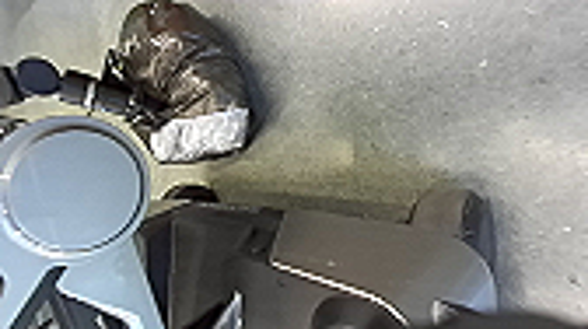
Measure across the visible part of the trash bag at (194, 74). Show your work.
True span ≈ 16.5 cm
Opposite edges: (145, 93), (234, 60)
Apparent span = √((234 − 145)² + (93 − 60)²) = 95 px
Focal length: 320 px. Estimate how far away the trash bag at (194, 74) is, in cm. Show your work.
Depth = focal length × true span ÷ apparent span = 320 × 16.5 ÷ 95 = 55.6 cm
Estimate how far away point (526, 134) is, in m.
0.37
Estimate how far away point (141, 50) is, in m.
0.55
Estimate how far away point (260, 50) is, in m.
0.60
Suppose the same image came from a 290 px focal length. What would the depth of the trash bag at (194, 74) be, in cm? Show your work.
Depth = focal length × true span ÷ apparent span = 290 × 16.5 ÷ 95 = 50.4 cm
